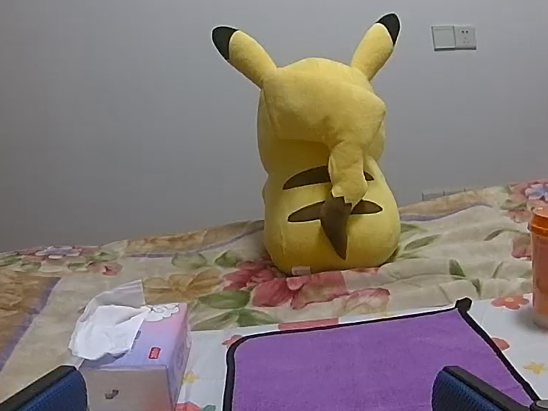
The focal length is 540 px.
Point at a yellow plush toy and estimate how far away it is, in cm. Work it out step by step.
Location: (332, 213)
Endpoints: (308, 58), (324, 270)
Span in the image = sqrt((324 - 308)**2 + (270 - 58)**2) = 213 px
Real span ~ 35.5 cm
Distance from the camera = focal length * real span / span in the image = 540 * 35.5 / 213 = 90.0 cm
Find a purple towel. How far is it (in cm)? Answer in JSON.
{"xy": [340, 396], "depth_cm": 50.0}
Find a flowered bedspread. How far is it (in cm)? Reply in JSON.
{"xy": [6, 331], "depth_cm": 72.0}
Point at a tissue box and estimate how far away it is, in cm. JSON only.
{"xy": [139, 380], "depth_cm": 49.6}
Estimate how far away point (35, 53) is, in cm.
172.0
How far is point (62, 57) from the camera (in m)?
1.732
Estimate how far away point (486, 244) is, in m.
0.922
